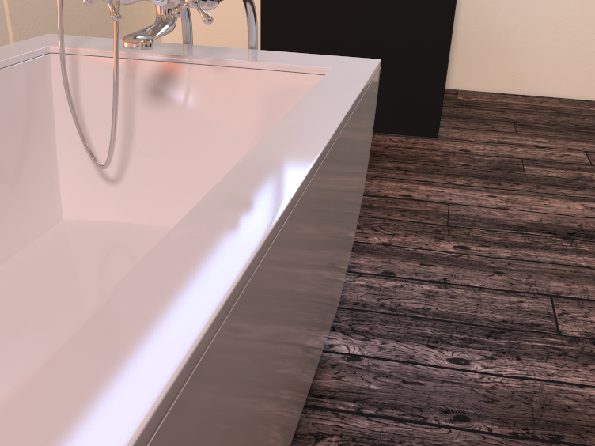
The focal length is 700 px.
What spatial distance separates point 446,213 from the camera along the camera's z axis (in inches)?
96.8

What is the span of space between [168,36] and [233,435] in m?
4.19

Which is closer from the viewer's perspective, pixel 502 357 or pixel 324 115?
pixel 324 115

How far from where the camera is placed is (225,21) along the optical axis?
4.43 meters

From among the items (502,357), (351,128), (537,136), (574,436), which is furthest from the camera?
(537,136)

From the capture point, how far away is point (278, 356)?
0.85 meters

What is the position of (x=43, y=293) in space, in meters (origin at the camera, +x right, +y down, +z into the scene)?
(-0.46, 0.13, 1.31)

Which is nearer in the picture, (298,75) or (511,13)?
(298,75)

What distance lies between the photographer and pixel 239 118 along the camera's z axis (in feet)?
5.00

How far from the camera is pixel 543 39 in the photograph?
4.05 m

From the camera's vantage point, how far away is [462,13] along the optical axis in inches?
161

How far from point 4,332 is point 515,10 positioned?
361cm

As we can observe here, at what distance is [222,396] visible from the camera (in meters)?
0.61

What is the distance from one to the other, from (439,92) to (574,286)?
1464 mm

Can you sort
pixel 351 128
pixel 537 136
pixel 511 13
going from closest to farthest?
pixel 351 128, pixel 537 136, pixel 511 13

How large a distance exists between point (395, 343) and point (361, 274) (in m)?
0.36

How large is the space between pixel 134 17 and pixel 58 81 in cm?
277

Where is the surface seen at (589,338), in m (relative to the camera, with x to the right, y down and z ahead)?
(0.74, 0.29, 1.74)

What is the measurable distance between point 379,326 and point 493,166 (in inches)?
56.1

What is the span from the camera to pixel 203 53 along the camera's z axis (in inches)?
61.2

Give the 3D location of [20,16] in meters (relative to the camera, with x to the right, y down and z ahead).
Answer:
(-1.19, -0.89, 3.11)

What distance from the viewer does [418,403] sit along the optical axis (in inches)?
59.1

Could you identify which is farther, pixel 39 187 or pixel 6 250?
pixel 39 187
